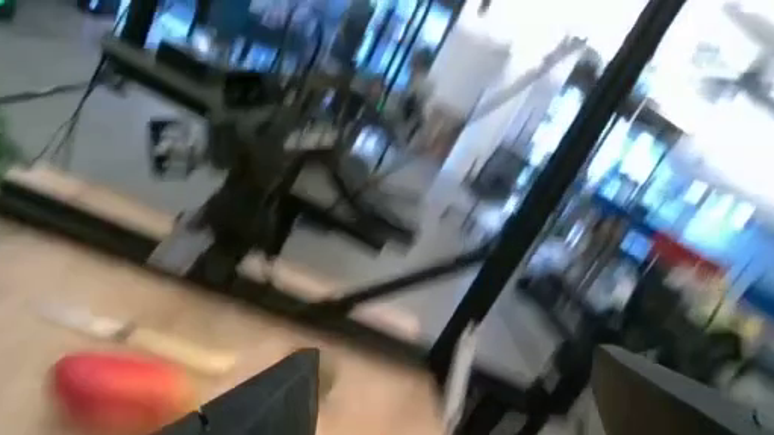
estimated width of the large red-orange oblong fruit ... 6.7 cm
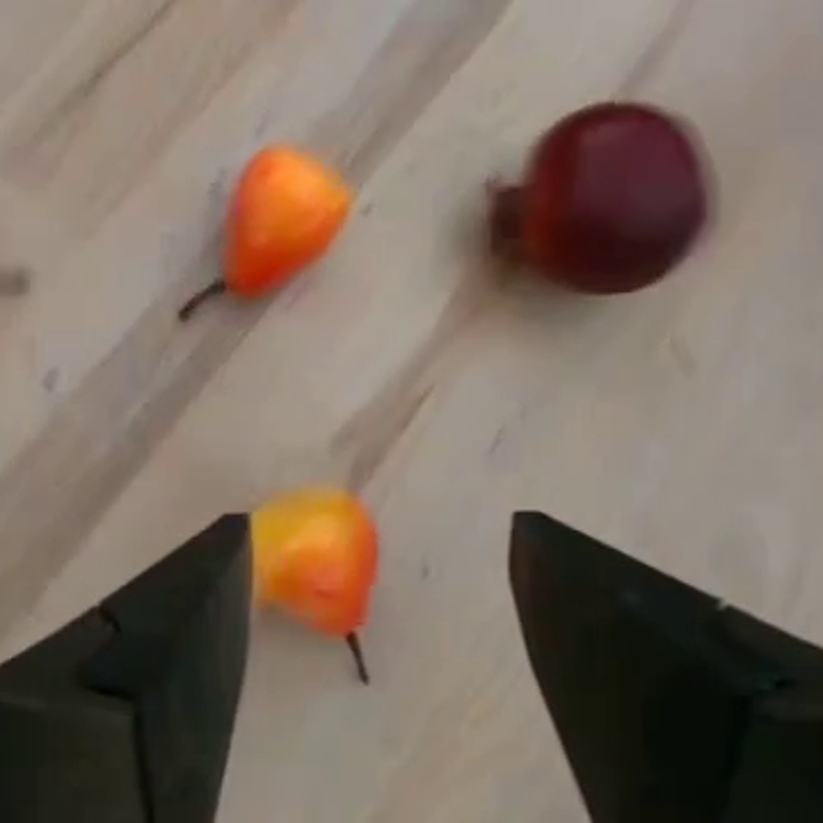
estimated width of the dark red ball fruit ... 4.4 cm
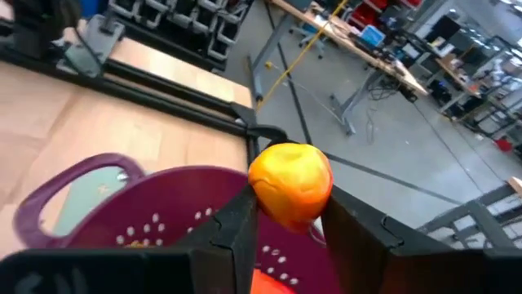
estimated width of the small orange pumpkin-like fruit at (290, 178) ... 2.9 cm
